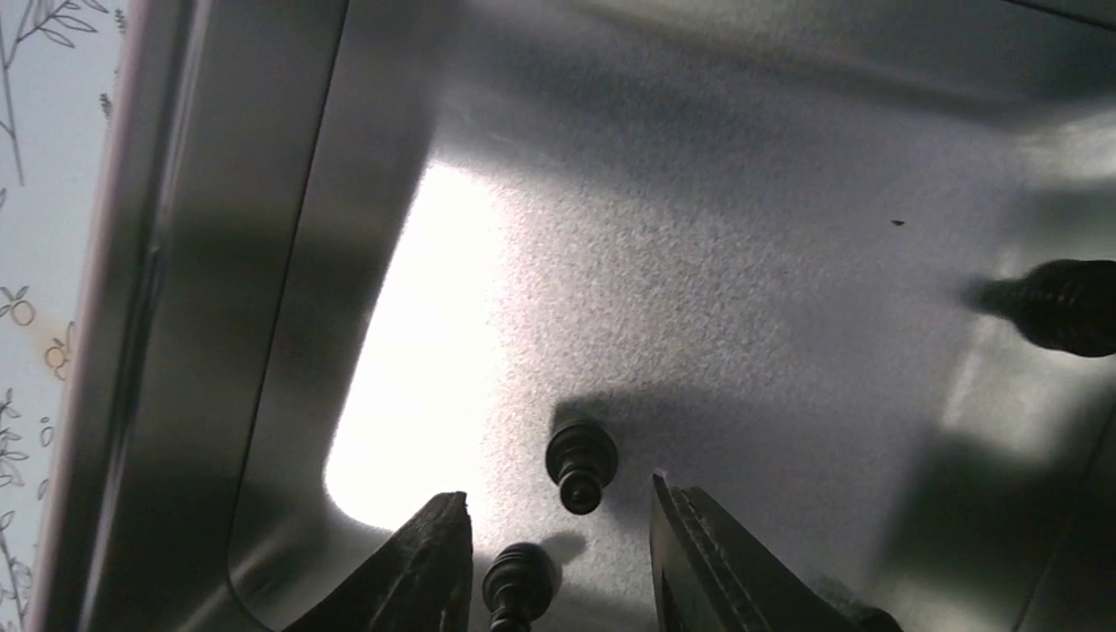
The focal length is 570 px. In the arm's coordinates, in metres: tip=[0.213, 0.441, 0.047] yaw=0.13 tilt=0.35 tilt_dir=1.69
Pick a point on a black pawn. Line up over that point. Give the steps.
Black pawn: at (583, 457)
Spot straight below the gripper: (572, 498)
Offset right in the picture ≈ 0.003 m
Offset up in the picture ≈ 0.005 m
Picture right, in the arm's axes = (cos(yaw), sin(yaw)) = (cos(0.13), sin(0.13)) = (0.992, 0.130)
Picture up, in the arm's axes = (-sin(yaw), cos(yaw)) = (-0.130, 0.992)
Move = offset right * picture right + offset up * picture up = 0.003 * (0.992, 0.130) + 0.005 * (-0.130, 0.992) = (0.002, 0.005) m
Goal = tip + move = (0.213, 0.441) + (0.002, 0.005) = (0.215, 0.446) m
Distance to move = sqrt(0.002^2 + 0.005^2) = 0.005 m
Already lined up (within 0.02 m)? 0.005 < 0.02, so yes
